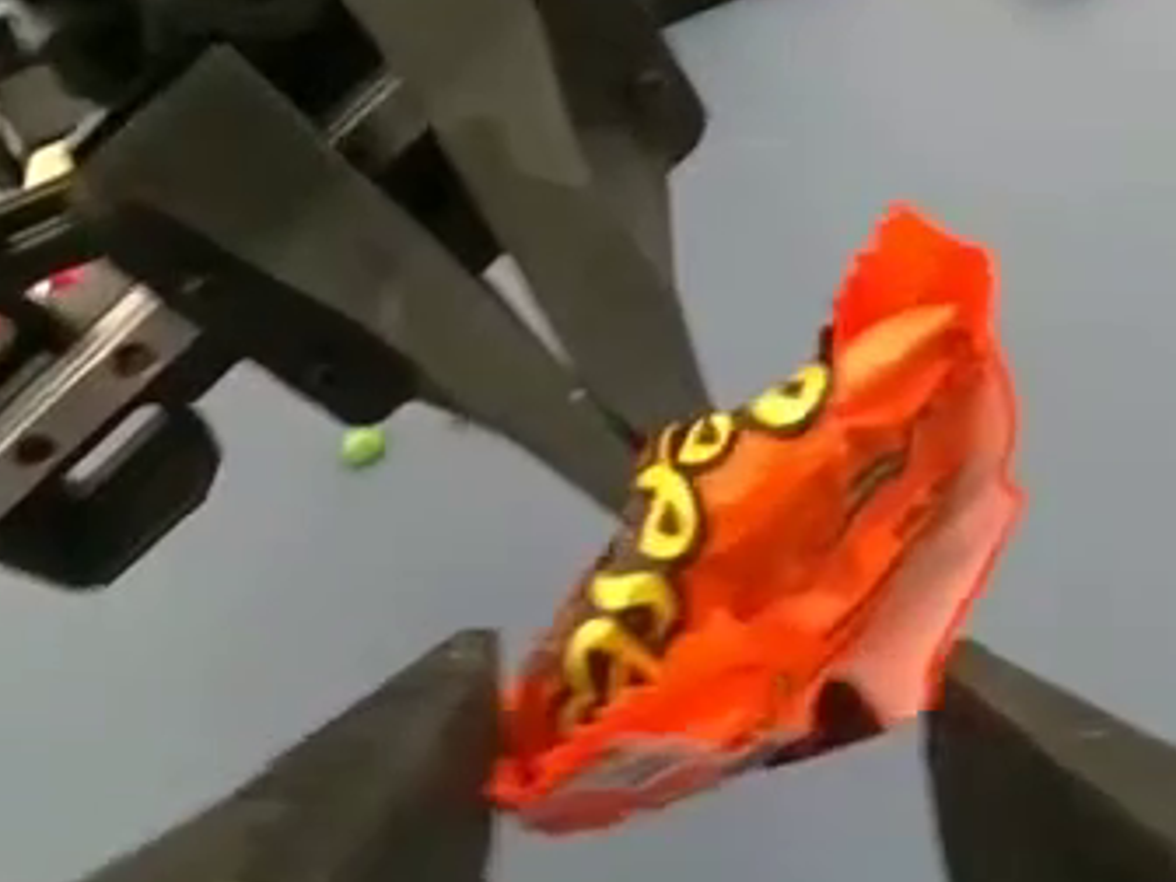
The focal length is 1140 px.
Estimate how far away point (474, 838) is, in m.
0.091
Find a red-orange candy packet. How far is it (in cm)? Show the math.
Location: (743, 645)
Edges: (659, 807), (976, 250)
Size in the image = √((976 - 659)² + (807 - 250)²) = 641 px
True size ≈ 5.5 cm
Distance = focal length × true size / size in the image = 1140 × 5.5 / 641 = 9.8 cm
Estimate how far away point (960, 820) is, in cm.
9.6
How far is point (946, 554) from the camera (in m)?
0.095
